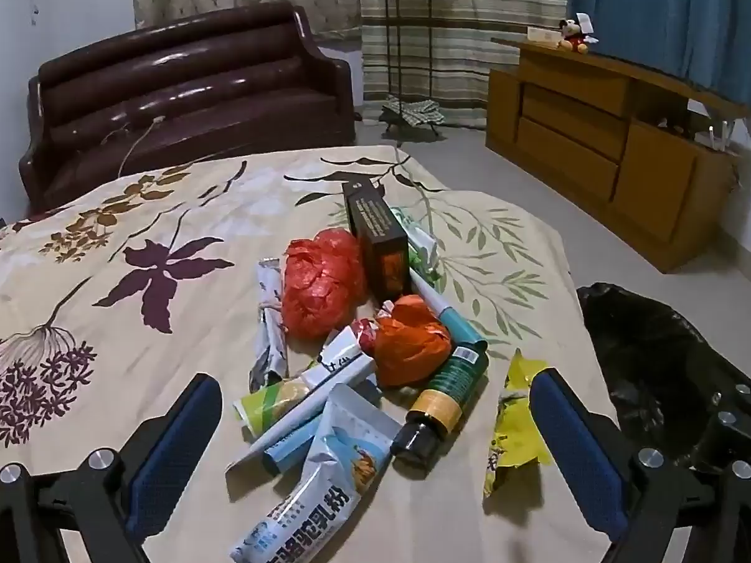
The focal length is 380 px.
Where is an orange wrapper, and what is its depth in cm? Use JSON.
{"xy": [410, 339], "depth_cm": 18.2}
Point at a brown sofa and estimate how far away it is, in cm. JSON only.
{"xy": [195, 89], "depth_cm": 189.0}
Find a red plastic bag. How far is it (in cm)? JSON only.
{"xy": [322, 282], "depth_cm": 21.7}
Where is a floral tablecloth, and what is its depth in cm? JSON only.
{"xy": [89, 288], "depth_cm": 27.5}
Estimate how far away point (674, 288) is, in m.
1.07
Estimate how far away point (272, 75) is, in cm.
208.3
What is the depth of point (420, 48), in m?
2.07
